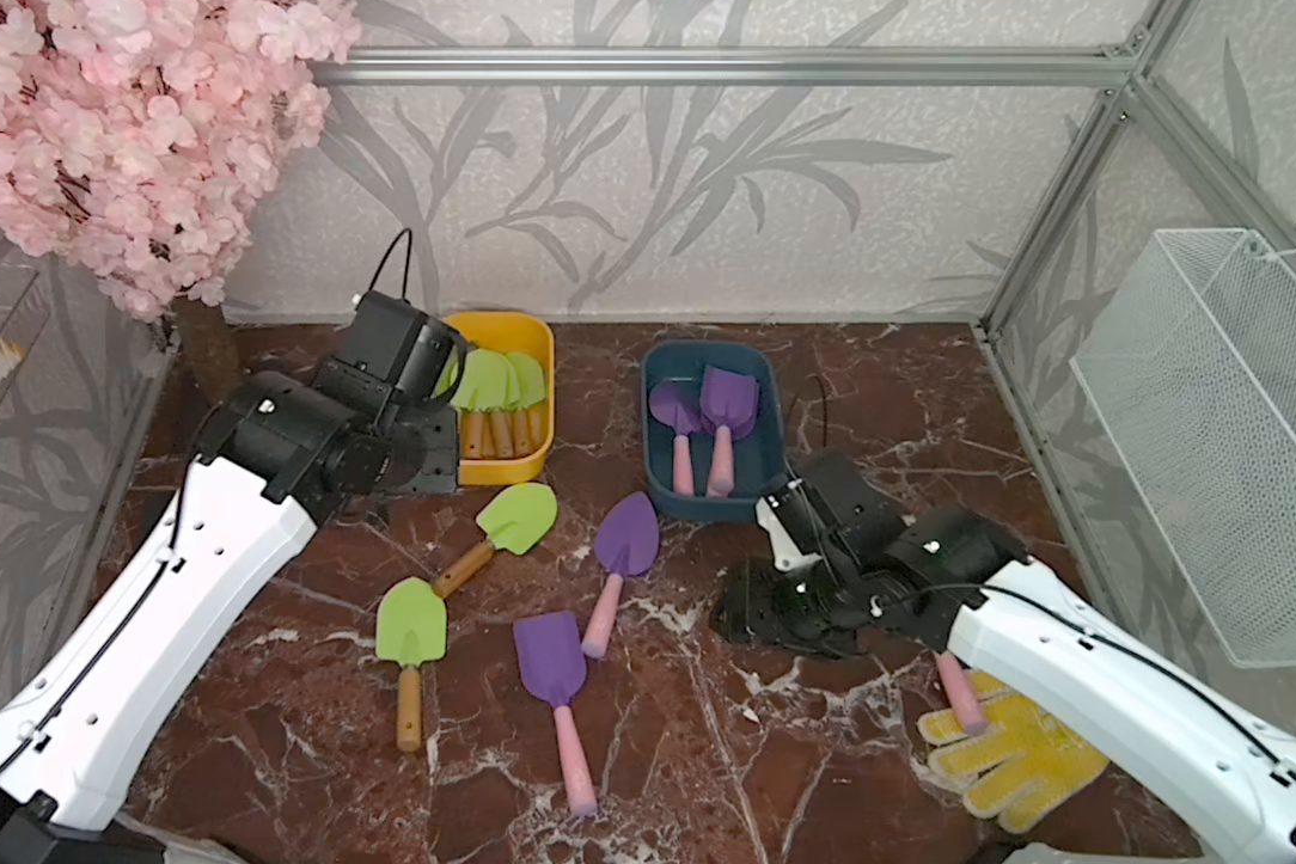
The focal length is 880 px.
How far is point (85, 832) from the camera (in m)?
0.409
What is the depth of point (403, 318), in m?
0.537
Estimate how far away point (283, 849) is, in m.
0.805
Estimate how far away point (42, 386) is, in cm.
101.2
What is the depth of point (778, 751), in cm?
86.0
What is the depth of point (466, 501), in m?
1.047
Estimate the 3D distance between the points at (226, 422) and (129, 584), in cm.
9.7
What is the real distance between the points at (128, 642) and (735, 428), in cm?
80.1
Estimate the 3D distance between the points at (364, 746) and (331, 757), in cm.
3.2
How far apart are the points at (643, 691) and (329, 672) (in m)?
0.326
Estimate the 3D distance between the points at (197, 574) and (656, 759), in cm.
56.9
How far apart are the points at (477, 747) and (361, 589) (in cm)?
21.8
